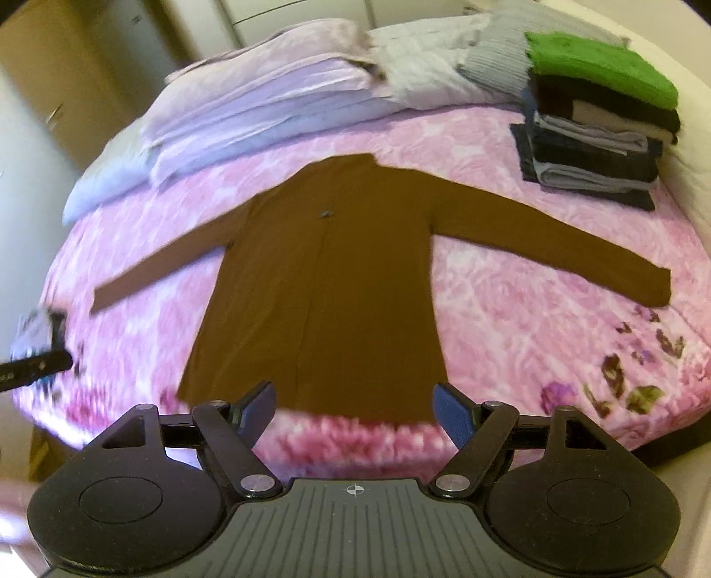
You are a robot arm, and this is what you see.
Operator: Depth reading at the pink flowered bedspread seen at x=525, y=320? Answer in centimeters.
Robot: 41.9
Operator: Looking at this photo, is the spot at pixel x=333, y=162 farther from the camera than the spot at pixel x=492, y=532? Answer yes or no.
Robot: Yes
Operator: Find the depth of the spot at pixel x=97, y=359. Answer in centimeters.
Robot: 56.0
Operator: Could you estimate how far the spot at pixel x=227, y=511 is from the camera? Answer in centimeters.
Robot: 5.0
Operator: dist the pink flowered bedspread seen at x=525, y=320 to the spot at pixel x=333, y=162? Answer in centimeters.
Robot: 54.0
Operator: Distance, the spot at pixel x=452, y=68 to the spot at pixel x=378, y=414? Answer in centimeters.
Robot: 86.9
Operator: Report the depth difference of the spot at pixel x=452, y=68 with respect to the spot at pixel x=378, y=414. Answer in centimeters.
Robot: 30.2
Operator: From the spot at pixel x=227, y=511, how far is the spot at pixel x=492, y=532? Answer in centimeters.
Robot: 4.8
